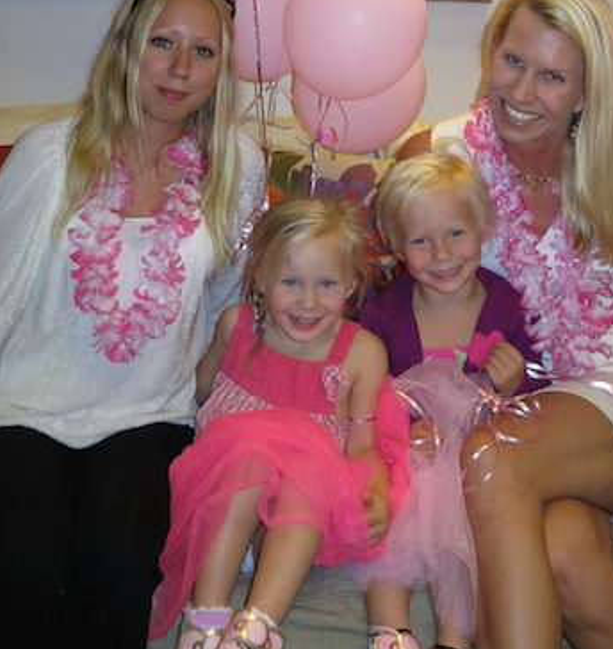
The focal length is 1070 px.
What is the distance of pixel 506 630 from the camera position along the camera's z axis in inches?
61.6

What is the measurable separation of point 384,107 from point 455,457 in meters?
0.79

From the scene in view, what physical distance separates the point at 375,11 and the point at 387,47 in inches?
2.7

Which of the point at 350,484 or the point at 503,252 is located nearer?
the point at 350,484

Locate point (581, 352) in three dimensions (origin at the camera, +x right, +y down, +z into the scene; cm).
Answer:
(50, 5, 194)

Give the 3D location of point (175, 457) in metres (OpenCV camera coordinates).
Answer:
(-0.22, 0.22, 1.83)

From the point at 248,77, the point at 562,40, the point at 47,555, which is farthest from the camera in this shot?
the point at 248,77

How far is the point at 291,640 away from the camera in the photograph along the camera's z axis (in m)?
1.69

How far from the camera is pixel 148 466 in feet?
5.78

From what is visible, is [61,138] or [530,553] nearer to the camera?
[530,553]

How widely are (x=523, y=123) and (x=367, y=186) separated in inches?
14.7

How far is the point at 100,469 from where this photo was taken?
1758 mm

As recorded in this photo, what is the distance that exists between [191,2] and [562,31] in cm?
66

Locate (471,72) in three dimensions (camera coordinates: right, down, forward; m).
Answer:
(0.45, -0.68, 2.86)

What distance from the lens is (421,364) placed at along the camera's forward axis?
1919mm

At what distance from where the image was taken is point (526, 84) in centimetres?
189

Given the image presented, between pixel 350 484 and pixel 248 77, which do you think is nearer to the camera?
pixel 350 484

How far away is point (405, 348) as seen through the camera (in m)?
1.97

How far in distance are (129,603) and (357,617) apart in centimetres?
37

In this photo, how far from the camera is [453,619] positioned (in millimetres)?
1657

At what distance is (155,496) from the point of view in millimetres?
1714

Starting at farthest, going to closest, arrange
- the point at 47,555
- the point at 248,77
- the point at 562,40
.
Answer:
the point at 248,77 > the point at 562,40 > the point at 47,555

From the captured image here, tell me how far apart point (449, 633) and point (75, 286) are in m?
0.85
